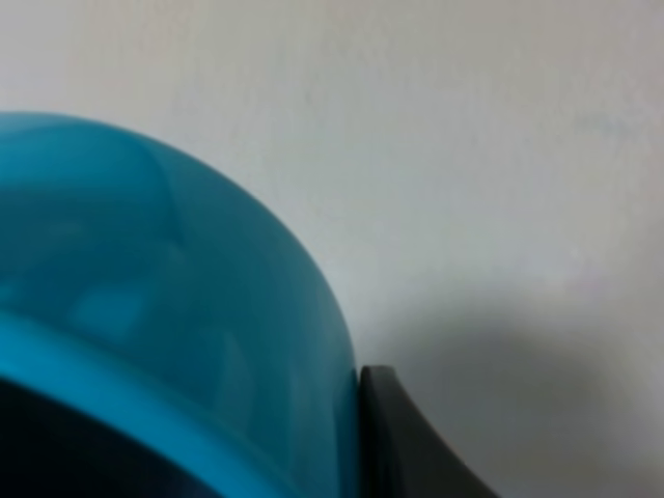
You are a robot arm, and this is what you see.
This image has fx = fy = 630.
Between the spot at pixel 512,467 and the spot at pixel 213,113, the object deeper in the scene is the spot at pixel 213,113.
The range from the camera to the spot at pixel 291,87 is 23.2 cm.
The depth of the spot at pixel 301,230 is 22.7 cm.
